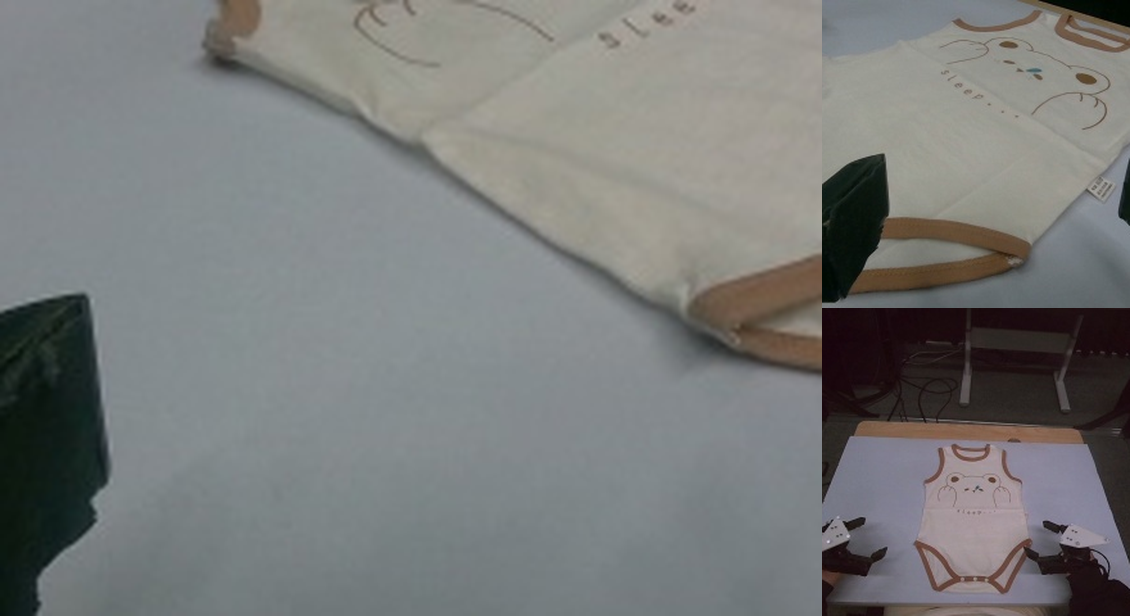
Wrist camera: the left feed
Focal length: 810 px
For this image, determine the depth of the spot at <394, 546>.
That's 15.1 cm.
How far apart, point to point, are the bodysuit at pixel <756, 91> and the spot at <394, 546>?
19.1 cm or so.
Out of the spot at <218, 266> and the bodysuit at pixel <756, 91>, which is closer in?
Should be the spot at <218, 266>.
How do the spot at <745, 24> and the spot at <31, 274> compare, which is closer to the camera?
The spot at <31, 274> is nearer the lens.
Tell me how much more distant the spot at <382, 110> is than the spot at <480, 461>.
Just about 8.7 cm.
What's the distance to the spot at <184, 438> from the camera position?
The camera is 17.0 cm from the spot at <184, 438>.
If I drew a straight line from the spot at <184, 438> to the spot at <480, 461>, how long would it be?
approx 6.1 cm
